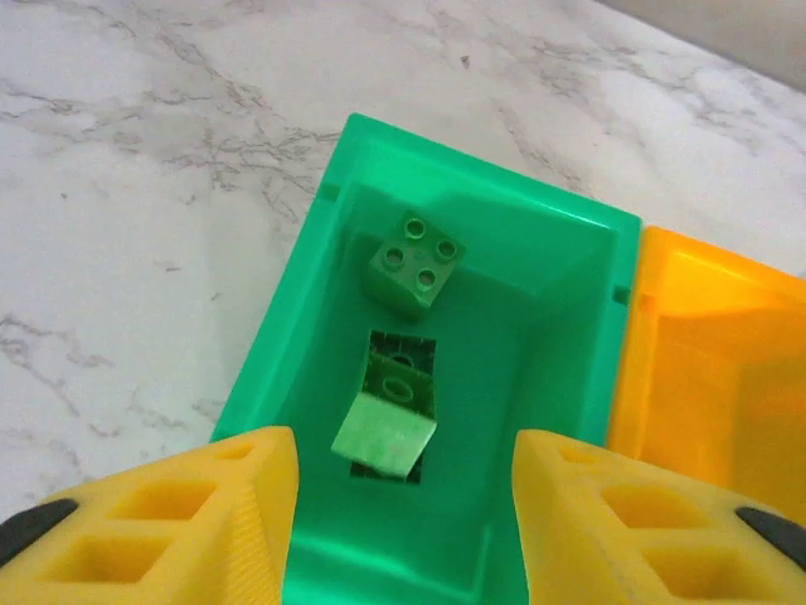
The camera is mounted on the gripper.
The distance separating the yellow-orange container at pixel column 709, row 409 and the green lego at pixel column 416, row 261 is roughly 17.5 cm.
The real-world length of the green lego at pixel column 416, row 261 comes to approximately 4.3 cm.
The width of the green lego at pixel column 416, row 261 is 3.1 cm.
